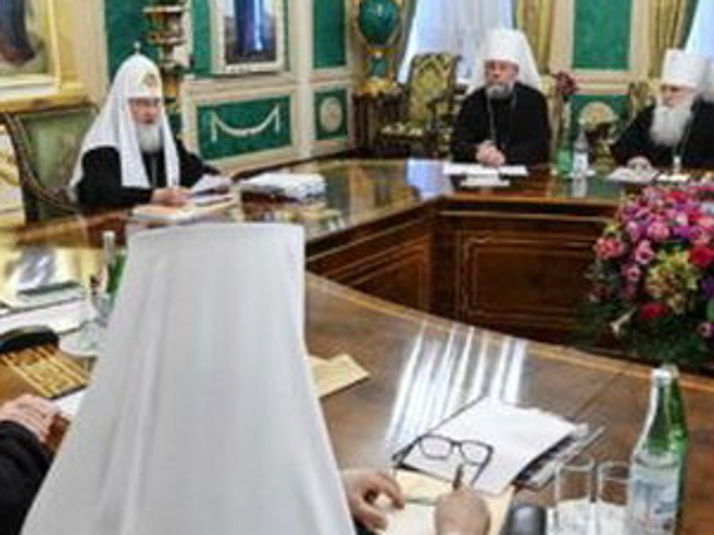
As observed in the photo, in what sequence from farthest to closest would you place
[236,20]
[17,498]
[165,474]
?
[236,20] → [17,498] → [165,474]

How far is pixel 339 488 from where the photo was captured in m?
1.15

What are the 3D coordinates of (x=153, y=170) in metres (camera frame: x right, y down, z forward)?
(-0.93, -0.44, 4.64)

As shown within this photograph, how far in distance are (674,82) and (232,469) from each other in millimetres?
4681

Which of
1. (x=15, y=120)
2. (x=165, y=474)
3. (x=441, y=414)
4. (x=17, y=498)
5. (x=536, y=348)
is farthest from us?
(x=15, y=120)

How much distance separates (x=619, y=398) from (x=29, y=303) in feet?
5.42

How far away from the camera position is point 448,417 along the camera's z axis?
80.7 inches

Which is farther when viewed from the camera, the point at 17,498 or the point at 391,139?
the point at 391,139

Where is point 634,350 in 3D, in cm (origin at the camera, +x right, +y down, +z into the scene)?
(80, 24, 290)

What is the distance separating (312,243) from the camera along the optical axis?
3.72 meters

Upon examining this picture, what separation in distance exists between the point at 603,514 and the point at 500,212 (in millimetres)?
2981

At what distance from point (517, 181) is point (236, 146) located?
4773 mm

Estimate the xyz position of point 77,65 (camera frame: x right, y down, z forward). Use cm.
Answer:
(-214, -154, 779)

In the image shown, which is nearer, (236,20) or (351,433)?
(351,433)

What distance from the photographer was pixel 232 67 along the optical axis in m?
9.01

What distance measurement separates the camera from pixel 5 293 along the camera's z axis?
2970 mm

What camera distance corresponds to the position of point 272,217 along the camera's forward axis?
4.03 m

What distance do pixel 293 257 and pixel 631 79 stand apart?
27.0 ft

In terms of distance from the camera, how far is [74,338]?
2.57 metres

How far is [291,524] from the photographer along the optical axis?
3.59 ft

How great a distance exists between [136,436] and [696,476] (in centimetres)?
111

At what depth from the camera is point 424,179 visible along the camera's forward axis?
4.91m
